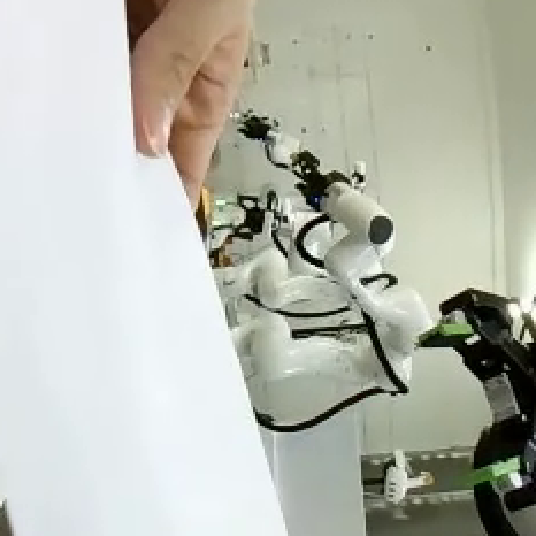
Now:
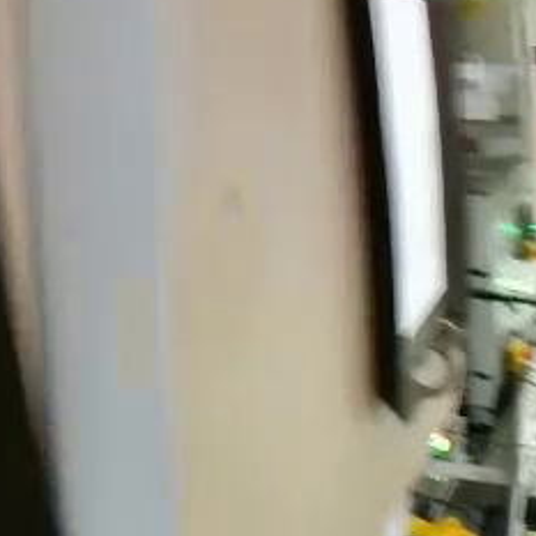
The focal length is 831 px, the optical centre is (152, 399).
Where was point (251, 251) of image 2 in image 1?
out of view
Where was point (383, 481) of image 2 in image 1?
out of view
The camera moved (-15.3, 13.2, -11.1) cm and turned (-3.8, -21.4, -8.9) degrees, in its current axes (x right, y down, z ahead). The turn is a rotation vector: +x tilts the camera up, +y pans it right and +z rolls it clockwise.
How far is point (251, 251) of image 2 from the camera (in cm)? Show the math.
In image 1: out of view, so can't triangulate
Depth by eye ≈ 46.0 cm
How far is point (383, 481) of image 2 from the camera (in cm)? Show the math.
In image 1: out of view, so can't triangulate
Depth by eye ≈ 73.9 cm
